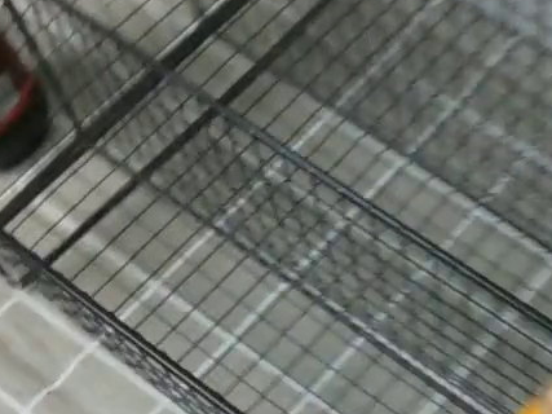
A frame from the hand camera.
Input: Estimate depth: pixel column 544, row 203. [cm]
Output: 56.5cm, roughly.
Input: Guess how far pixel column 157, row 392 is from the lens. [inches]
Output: 21.6in or so.
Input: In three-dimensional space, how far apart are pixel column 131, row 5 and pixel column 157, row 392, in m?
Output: It's about 0.247m.
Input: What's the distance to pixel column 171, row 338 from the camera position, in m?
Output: It's about 0.564m away.
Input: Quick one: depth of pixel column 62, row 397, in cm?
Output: Approximately 55.5cm.
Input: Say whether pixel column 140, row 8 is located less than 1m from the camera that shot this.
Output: Yes
